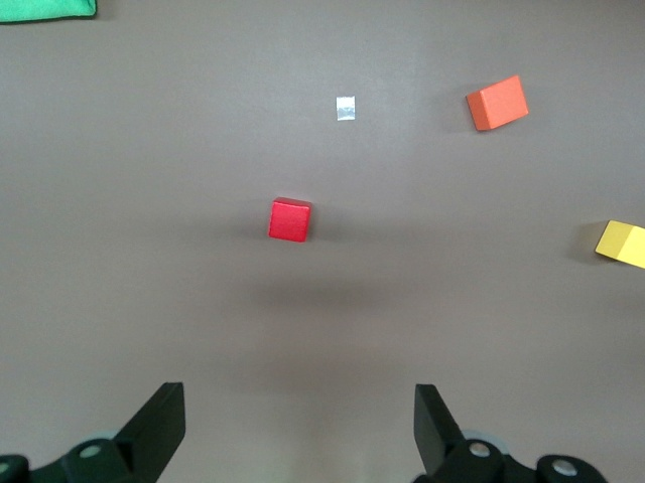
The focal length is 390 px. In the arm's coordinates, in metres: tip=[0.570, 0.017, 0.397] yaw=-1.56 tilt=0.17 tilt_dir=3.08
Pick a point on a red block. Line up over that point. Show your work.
Red block: pixel (289, 219)
Spot straight below the gripper: (321, 215)
Error right in the image ≈ -0.040 m
Error up in the image ≈ 0.003 m
Image right, in the arm's axes = (cos(yaw), sin(yaw)) = (cos(-1.56), sin(-1.56)) = (0.011, -1.000)
Image up, in the arm's axes = (-sin(yaw), cos(yaw)) = (1.000, 0.011)
Move = error right × image right + error up × image up = -0.040 × (0.011, -1.000) + 0.003 × (1.000, 0.011) = (0.003, 0.040) m
New position = tip + move = (0.570, 0.017) + (0.003, 0.040) = (0.573, 0.057) m
Length of the move = √(0.003² + 0.040²) = 0.040 m
Already lined up (within 0.02 m)? 0.040 ≥ 0.02, so no
